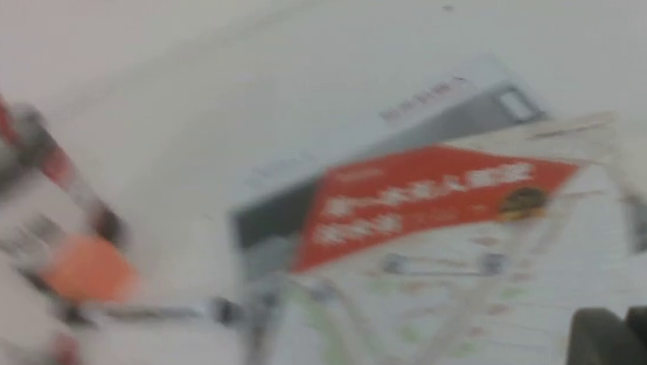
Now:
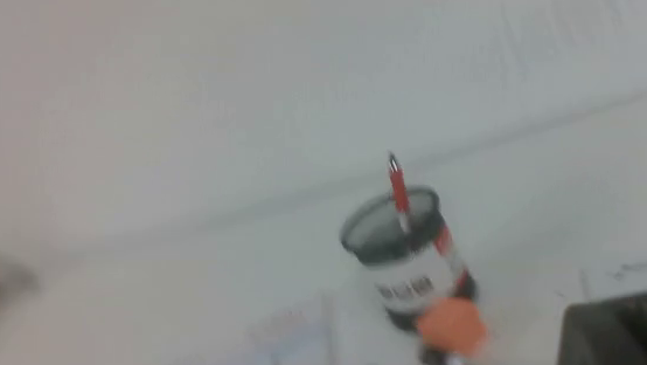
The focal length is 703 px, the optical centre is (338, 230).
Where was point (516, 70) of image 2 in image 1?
[161, 3]
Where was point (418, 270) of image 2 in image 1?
[30, 209]
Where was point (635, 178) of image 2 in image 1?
[278, 97]
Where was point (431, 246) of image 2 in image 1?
[44, 179]
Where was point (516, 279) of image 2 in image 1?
[160, 211]
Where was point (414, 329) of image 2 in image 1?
[48, 285]
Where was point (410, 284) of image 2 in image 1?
[25, 228]
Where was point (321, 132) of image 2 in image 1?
out of view
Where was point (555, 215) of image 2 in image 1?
[203, 143]
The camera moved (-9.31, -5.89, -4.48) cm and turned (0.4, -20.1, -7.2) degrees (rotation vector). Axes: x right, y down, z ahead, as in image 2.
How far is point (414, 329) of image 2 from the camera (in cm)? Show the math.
Same point in image 1: (48, 285)
Lens distortion: small
Corrected for the turn = (48, 285) rotated by (-0.4, 20.1, 7.2) degrees = (304, 266)
Shift in x = 304 − 414 = -110 px
Pixels from centre = 304 − 338 = -34 px
Depth = (focal length × move right − pixels from centre × move ahead) / shift = (703 × (-9.31) − (-34) × (-4.48)) / (-110) = (-6544.93 − 152.32) / (-110) = -6697.25 / (-110) = 60.9 cm
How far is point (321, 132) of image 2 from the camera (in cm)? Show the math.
Same point in image 1: out of view, so can't triangulate
Depth by eye ≈ 96.5 cm
